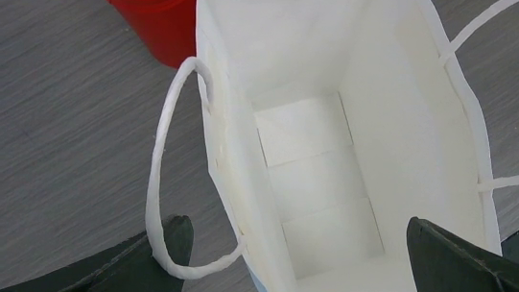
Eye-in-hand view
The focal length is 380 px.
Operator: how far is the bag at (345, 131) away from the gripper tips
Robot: 13.0 in.
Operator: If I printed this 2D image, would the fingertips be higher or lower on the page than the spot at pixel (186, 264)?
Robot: Higher.
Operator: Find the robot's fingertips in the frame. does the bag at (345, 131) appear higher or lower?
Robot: Higher.
